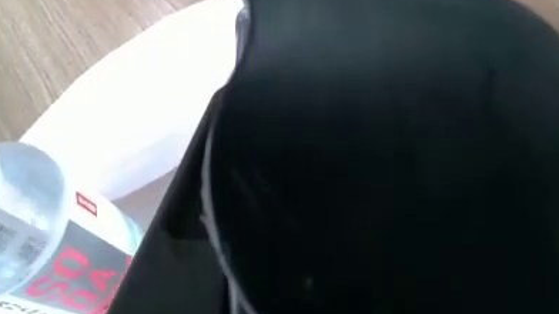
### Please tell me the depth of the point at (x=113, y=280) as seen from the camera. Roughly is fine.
20 centimetres from the camera.

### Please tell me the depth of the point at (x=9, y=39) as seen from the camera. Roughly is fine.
42 centimetres from the camera.

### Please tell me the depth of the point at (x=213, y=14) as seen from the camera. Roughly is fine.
29 centimetres from the camera.

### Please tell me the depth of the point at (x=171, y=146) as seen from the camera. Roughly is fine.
31 centimetres from the camera.

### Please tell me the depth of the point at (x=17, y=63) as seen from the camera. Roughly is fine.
40 centimetres from the camera.

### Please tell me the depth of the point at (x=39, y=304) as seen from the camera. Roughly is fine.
18 centimetres from the camera.

